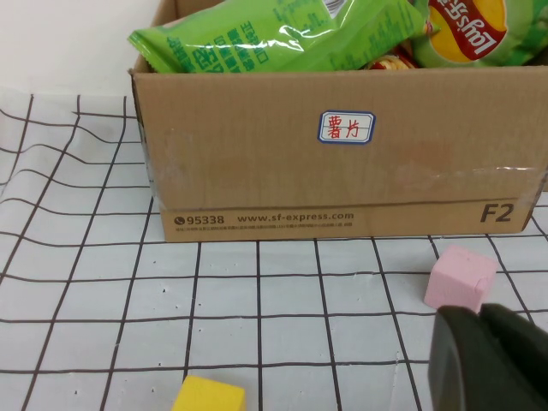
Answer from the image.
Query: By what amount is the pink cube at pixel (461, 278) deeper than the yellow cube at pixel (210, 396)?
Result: The pink cube at pixel (461, 278) sits deeper in the scene than the yellow cube at pixel (210, 396), by 6.8 centimeters.
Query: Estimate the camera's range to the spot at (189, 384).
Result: The estimated depth of the spot at (189, 384) from the camera is 29.2 centimeters.
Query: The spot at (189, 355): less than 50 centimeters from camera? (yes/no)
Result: yes
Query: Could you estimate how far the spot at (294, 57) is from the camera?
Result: From the lens, the spot at (294, 57) is about 35.0 centimeters away.
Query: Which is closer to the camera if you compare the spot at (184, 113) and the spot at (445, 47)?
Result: Of the spot at (184, 113) and the spot at (445, 47), the lower depth value goes to the spot at (184, 113).
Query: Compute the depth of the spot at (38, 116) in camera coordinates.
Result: The distance between the lens and the spot at (38, 116) is 55.0 centimeters.
